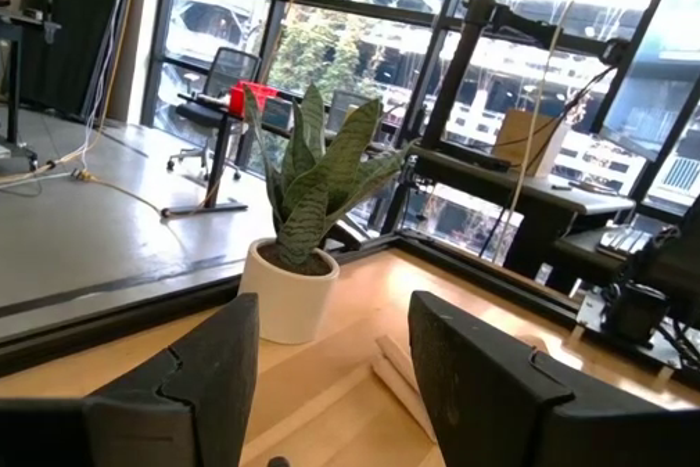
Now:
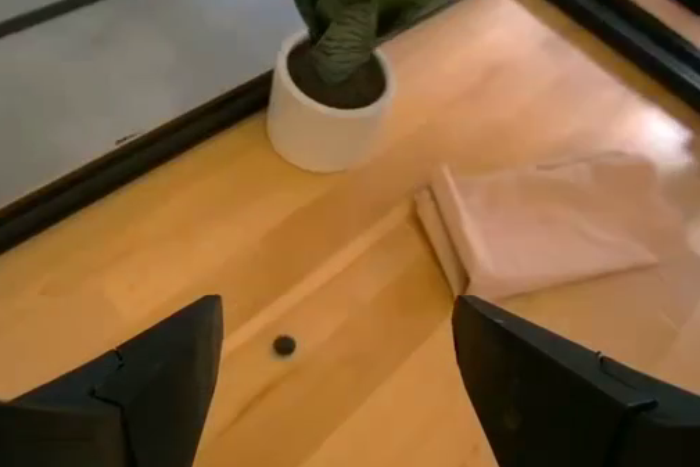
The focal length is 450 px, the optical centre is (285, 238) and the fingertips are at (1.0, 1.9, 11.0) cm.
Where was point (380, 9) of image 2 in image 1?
[328, 196]
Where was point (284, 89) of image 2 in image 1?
[257, 262]
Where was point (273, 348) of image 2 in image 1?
out of view
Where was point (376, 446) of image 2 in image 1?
out of view
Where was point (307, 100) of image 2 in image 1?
[275, 268]
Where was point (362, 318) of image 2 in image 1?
[347, 451]
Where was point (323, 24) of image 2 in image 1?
[287, 215]
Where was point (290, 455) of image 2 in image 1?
out of view
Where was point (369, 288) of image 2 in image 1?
[348, 429]
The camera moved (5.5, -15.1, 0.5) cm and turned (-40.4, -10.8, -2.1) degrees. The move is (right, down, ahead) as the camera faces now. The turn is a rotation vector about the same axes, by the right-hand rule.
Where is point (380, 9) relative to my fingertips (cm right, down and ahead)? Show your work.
In image 1: (328, 196)
Lens distortion: small
With the camera's turn undone = (328, 196) rotated by (40.4, 10.8, 2.1) degrees = (470, -234)
Shift in y = -234 − 9 = -243 px
Pixels from centre = -234 − 238 = -472 px
Depth = (focal length × move down − pixels from centre × move ahead) ÷ shift = (450 × (-15.1) − (-472) × 0.5) ÷ (-243) = (-6795 − (-236)) ÷ (-243) = -6559 ÷ (-243) = 27.0 cm
Right of the camera ≈ 5.7 cm
Down from the camera ≈ -13.9 cm
From the fingertips = (right, down, depth) − fingertips = (5.7, -13.9, 27.0) − (1.0, 1.9, 11.0) = (4.7, -15.8, 16.0) cm
If I closed now, would that point be between the fingertips? no
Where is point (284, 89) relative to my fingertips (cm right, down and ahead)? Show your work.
In image 1: (257, 262)
Lens distortion: small
With the camera's turn undone = (257, 262) rotated by (40.4, 10.8, 2.1) degrees = (356, -107)
Shift in y = -107 − 89 = -196 px
Pixels from centre = -107 − 238 = -345 px
Depth = (focal length × move down − pixels from centre × move ahead) ÷ shift = (450 × (-15.1) − (-345) × 0.5) ÷ (-196) = (-6795 − (-172.5)) ÷ (-196) = -6622.5 ÷ (-196) = 33.8 cm
Right of the camera = (x − centre x) × depth ÷ focal length = (284 − 285) × 33.8 ÷ 450 = -0.1 cm
Down from the camera = (y − centre y) × depth ÷ focal length = (89 − 238) × 33.8 ÷ 450 = -11.2 cm
From the fingertips = (right, down, depth) − fingertips = (-0.1, -11.2, 33.8) − (1.0, 1.9, 11.0) = (-1.1, -13.1, 22.8) cm
If I closed now, would that point be between the fingertips? no
